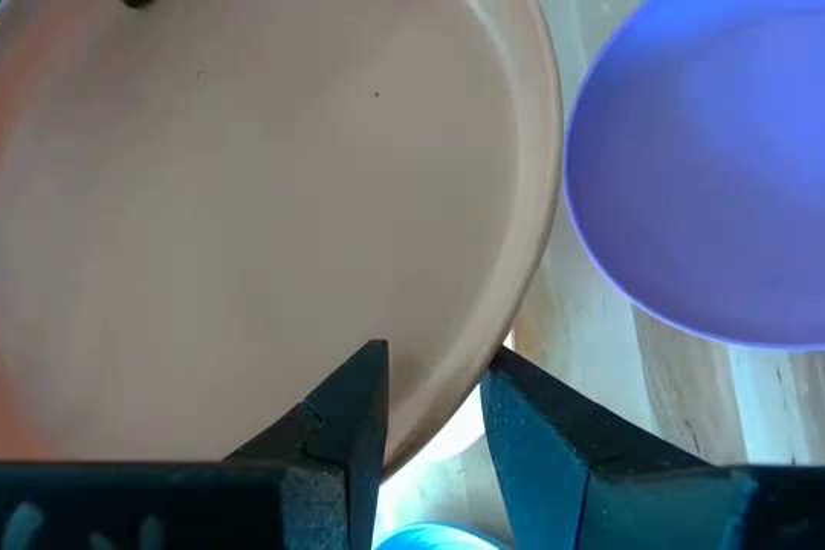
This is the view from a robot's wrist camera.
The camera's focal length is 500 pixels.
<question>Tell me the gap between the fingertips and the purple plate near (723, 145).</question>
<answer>24.2 centimetres, roughly.</answer>
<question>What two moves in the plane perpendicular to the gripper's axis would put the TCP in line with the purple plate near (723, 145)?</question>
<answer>Shift 16.4 centimetres to the right and 3.3 centimetres up.</answer>
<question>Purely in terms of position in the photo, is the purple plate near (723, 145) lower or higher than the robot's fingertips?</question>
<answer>The purple plate near (723, 145) is higher in the photo.</answer>
